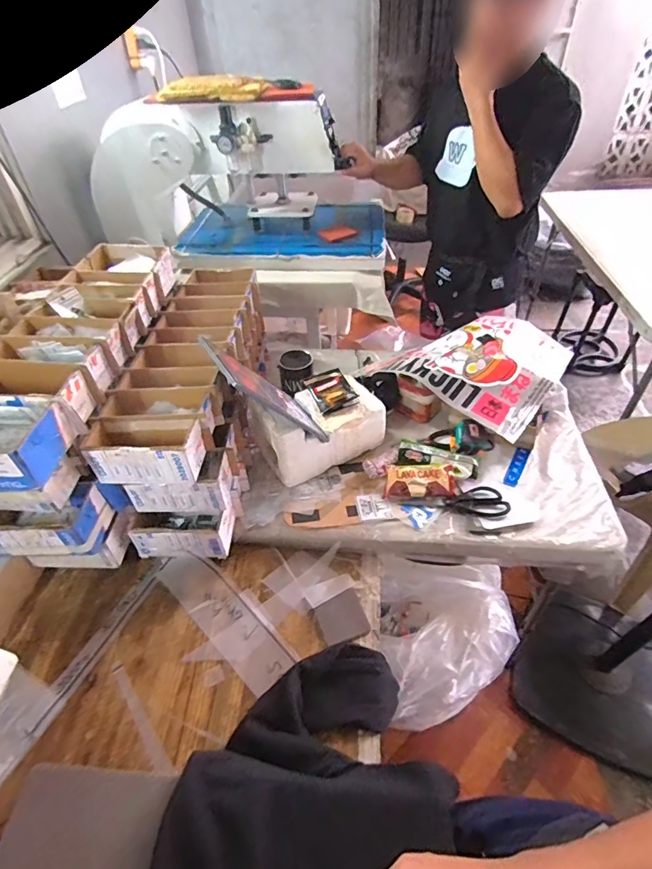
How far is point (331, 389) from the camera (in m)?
0.896
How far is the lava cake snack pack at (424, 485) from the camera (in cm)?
86.7
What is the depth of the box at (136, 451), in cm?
69.3
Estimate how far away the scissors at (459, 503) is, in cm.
83.6
